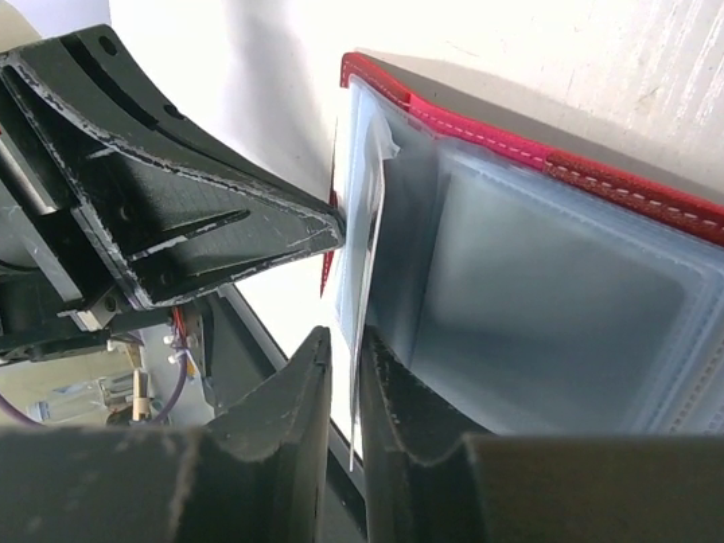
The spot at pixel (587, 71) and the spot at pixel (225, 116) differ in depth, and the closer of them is the spot at pixel (587, 71).
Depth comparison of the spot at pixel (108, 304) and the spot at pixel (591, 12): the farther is the spot at pixel (108, 304).
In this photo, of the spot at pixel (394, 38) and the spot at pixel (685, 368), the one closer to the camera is the spot at pixel (685, 368).
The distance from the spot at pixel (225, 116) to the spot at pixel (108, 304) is 149 millimeters.
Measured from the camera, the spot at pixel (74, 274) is 190 millimeters away.
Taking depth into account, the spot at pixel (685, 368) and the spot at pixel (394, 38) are 121 millimeters apart.
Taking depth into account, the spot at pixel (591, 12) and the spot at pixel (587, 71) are 11 millimeters apart.
